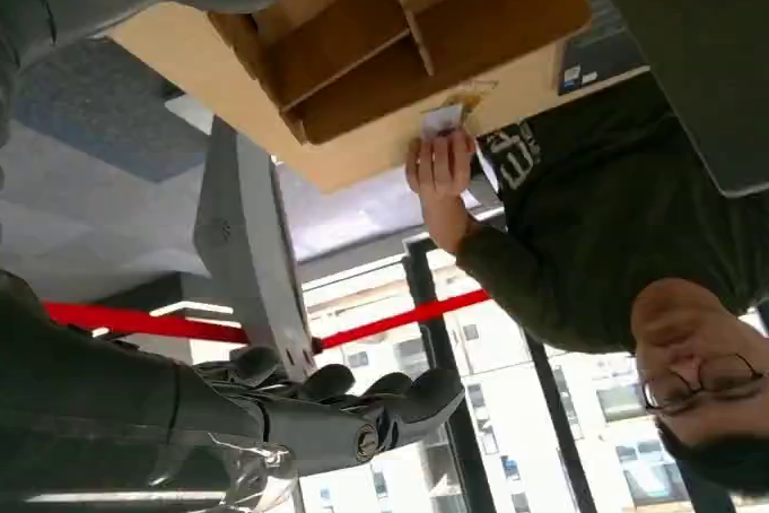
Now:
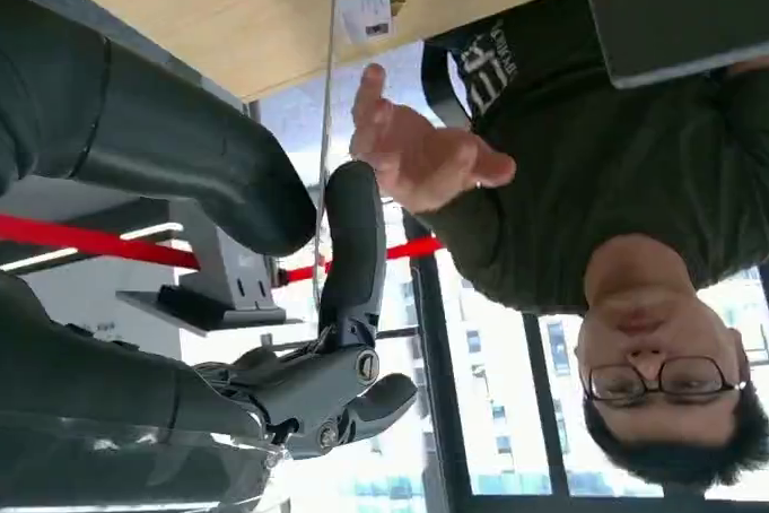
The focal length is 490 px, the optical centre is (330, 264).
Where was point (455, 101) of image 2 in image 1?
[484, 179]
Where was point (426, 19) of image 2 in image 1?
[486, 124]
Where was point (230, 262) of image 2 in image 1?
[278, 332]
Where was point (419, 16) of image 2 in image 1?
[481, 122]
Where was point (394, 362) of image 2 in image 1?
hidden
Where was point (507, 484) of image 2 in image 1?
out of view
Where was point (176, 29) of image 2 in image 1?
[296, 145]
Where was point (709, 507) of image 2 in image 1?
out of view
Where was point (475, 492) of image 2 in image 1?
out of view
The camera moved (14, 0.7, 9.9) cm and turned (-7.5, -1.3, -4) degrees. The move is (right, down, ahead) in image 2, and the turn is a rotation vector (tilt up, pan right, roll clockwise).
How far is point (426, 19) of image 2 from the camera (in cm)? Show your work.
Match in image 1: (486, 124)
Lens distortion: small
Corrected for the turn = (486, 124) rotated by (7.5, 1.3, 4) degrees = (518, 63)
Shift in x = 518 - 426 = 92 px
Pixels from centre = 518 - 330 = 188 px
Depth = (focal length * move right - pixels from centre * move ahead) / shift = (490 * 14 - 188 * 9.9) / 92 = (6860 - 1861.2) / 92 = 4998.8 / 92 = 54.3 cm
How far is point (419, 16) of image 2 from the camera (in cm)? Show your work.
Match in image 1: (481, 122)
Lens distortion: small
Corrected for the turn = (481, 122) rotated by (7.5, 1.3, 4) degrees = (513, 60)
Shift in x = 513 - 419 = 94 px
Pixels from centre = 513 - 330 = 183 px
Depth = (focal length * move right - pixels from centre * move ahead) / shift = (490 * 14 - 183 * 9.9) / 94 = (6860 - 1811.7) / 94 = 5048.3 / 94 = 53.7 cm
